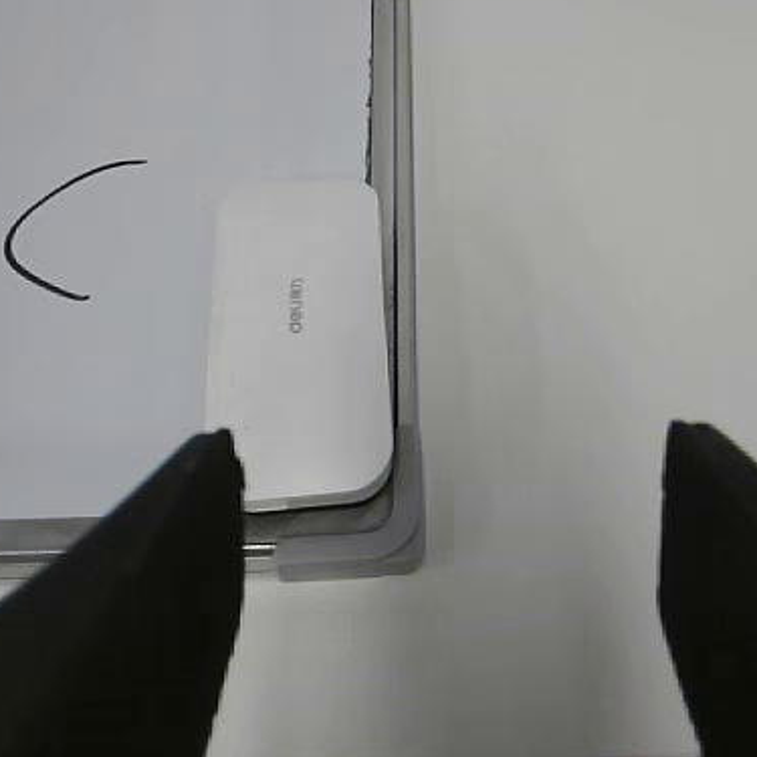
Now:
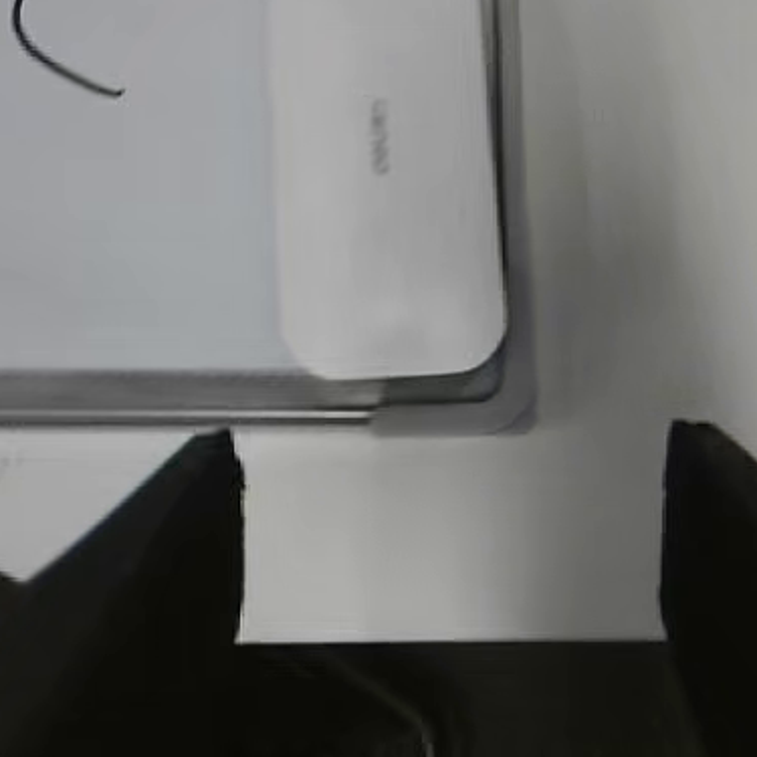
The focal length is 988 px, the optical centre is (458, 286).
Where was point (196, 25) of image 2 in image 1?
[156, 249]
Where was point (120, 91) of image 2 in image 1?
[86, 297]
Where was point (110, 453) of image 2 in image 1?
hidden
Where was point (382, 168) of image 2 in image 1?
[297, 329]
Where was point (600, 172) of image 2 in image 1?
[481, 355]
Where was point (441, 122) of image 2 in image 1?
[346, 301]
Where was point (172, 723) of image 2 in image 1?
on the gripper
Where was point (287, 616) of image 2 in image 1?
hidden
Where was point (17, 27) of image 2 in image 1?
[7, 252]
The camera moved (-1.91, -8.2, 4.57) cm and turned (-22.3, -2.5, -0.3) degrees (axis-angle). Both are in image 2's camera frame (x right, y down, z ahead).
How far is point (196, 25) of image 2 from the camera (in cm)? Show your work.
Same point in image 1: (156, 249)
Lens distortion: small
Without the rotation = (156, 249) rotated by (22.3, 2.5, 0.3) degrees = (178, -162)
Disparity in y = -162 − 25 = -187 px
Pixels from centre = -162 − 286 = -448 px
Depth = (focal length × move down − pixels from centre × move ahead) / disparity = (988 × (-8.2) − (-448) × 4.57) / (-187) = (-8101.6 − (-2047.36)) / (-187) = -6054.24 / (-187) = 32.4 cm
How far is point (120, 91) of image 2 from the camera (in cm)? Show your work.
Same point in image 1: (86, 297)
Lens distortion: small
Without the rotation = (86, 297) rotated by (22.3, 2.5, 0.3) degrees = (110, -105)
Disparity in y = -105 − 91 = -196 px
Pixels from centre = -105 − 286 = -391 px
Depth = (focal length × move down − pixels from centre × move ahead) / disparity = (988 × (-8.2) − (-391) × 4.57) / (-196) = (-8101.6 − (-1786.87)) / (-196) = -6314.73 / (-196) = 32.2 cm
